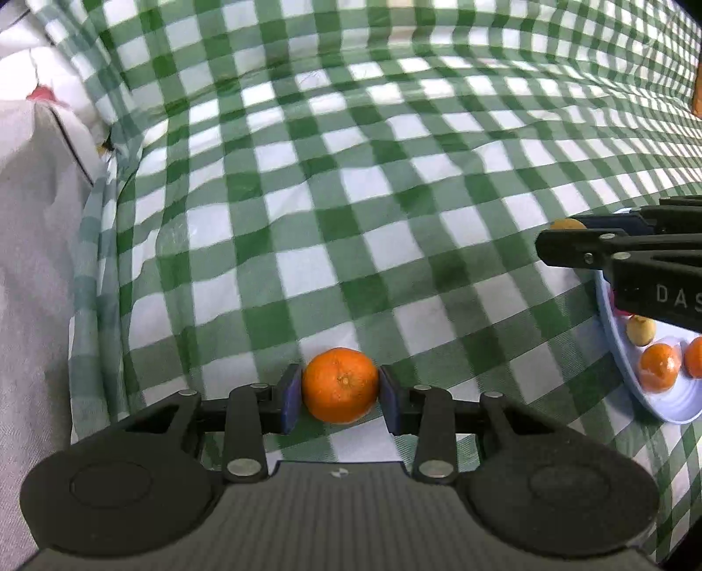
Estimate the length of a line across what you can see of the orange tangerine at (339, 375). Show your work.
Physical size ≈ 3.6 cm
Opposite edges: (338, 424), (341, 347)
Size in pixels = √((341 − 338)² + (424 − 347)²) = 77 px
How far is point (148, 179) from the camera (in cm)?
25.7
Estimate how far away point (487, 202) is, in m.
0.238
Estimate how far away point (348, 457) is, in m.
0.166
